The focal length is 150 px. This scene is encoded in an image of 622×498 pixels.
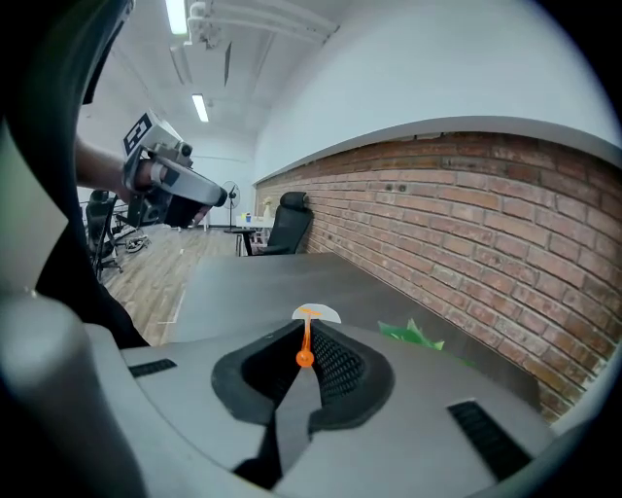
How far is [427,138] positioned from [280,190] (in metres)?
1.756

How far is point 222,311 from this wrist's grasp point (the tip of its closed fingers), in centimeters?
36.7

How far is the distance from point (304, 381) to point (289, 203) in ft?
4.261

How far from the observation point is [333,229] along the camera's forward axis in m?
0.970

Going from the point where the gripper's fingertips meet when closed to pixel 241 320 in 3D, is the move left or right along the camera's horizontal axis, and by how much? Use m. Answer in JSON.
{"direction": "left", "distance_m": 0.177}

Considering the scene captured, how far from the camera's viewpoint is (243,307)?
0.390 metres

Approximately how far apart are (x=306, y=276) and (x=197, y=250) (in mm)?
2743

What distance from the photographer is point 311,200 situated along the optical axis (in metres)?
1.205

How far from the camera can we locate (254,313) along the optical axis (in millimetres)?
378

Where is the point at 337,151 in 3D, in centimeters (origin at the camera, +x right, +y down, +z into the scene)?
(16.0, -60.8, 80.2)

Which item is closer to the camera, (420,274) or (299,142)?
(420,274)

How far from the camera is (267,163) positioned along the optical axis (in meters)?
2.072

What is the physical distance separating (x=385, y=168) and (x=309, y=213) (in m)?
0.692

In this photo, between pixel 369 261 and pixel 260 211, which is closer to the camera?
pixel 369 261

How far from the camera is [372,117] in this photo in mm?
487

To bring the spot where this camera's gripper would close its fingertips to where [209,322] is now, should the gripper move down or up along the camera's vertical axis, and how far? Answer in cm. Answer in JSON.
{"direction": "down", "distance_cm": 13.2}

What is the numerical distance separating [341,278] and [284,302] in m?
0.301

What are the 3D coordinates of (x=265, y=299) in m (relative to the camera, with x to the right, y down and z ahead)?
(-0.146, 0.157, 0.447)

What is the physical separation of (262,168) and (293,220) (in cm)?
177.0

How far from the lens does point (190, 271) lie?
5.561ft

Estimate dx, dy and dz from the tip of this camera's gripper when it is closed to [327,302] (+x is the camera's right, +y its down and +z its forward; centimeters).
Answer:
(5.9, 12.2, 37.2)

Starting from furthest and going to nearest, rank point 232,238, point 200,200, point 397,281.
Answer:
point 232,238
point 397,281
point 200,200

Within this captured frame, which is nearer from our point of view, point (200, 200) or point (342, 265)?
point (200, 200)

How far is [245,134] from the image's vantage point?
3155 mm

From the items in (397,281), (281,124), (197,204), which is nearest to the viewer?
(197,204)

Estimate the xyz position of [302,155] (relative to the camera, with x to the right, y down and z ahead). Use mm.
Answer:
(-71, -751, 1049)

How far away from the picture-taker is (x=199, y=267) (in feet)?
1.773
